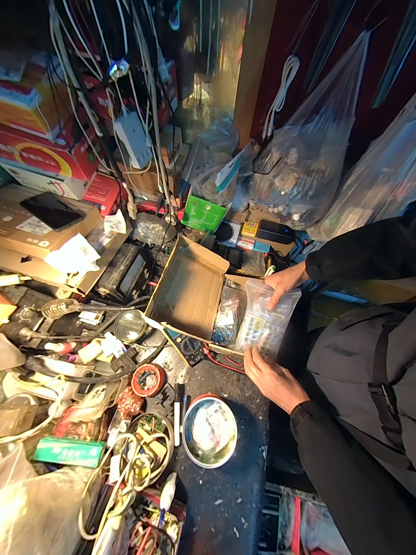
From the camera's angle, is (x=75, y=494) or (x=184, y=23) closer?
(x=75, y=494)

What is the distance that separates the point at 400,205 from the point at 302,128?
30.5 centimetres

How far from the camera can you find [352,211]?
477mm

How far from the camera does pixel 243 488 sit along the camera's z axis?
1.444 feet

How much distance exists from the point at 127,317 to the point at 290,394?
47.8 cm

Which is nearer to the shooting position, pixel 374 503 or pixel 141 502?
pixel 374 503

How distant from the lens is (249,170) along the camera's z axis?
510 millimetres

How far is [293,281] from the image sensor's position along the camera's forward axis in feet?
1.52

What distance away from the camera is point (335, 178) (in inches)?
17.42

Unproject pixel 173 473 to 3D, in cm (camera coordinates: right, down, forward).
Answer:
(-8.5, 48.3, 43.9)

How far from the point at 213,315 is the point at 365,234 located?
1.403 feet

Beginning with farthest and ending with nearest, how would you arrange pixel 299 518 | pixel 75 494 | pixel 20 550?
pixel 299 518
pixel 75 494
pixel 20 550

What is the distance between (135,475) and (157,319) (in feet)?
1.17

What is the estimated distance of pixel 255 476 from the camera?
45.1cm

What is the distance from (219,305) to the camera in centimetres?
57.2

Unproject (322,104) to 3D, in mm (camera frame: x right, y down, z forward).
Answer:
(264, -398, 412)

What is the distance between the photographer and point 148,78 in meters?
0.28

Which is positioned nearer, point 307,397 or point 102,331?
point 307,397

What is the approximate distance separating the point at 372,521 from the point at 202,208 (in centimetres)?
66.7

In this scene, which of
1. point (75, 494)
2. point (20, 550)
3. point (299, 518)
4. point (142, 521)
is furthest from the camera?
point (299, 518)

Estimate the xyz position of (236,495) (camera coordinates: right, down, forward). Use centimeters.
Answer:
(6.9, 52.9, 43.4)

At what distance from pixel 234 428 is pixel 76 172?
77.5 centimetres

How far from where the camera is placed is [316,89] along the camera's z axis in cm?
39.8
